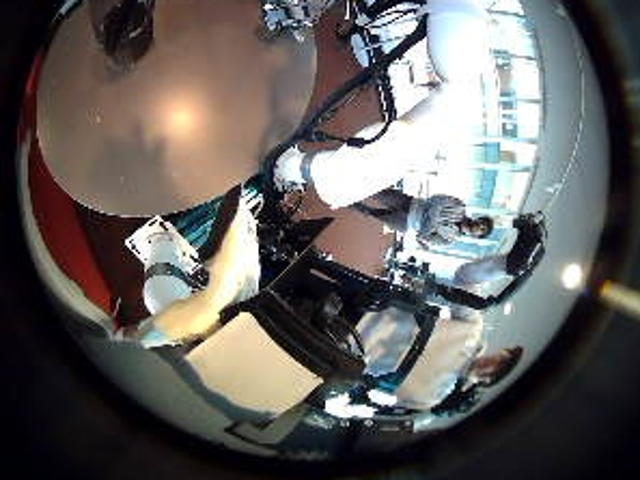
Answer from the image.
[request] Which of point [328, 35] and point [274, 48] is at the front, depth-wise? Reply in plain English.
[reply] Of point [328, 35] and point [274, 48], the one in front from the camera's view is point [274, 48].
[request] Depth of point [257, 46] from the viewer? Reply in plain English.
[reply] The camera is separated from point [257, 46] by 181 millimeters.
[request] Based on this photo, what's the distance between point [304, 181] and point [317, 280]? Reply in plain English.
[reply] The actual distance between point [304, 181] and point [317, 280] is close to 592 millimeters.
